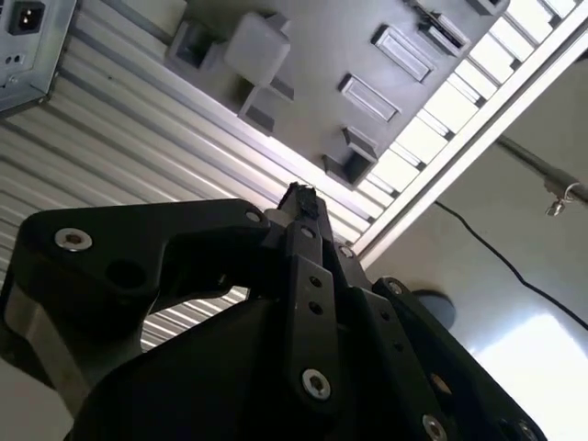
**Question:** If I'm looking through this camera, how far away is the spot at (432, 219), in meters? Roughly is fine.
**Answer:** ~1.35 meters

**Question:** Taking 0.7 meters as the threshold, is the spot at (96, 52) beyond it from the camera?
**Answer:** nope

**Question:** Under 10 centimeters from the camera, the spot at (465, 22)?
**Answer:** nope

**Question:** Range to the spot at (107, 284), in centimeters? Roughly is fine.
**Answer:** ~6 centimeters

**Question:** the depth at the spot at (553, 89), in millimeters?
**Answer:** ~1098 millimeters

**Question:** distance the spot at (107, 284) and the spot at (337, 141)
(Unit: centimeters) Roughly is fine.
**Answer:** ~31 centimeters

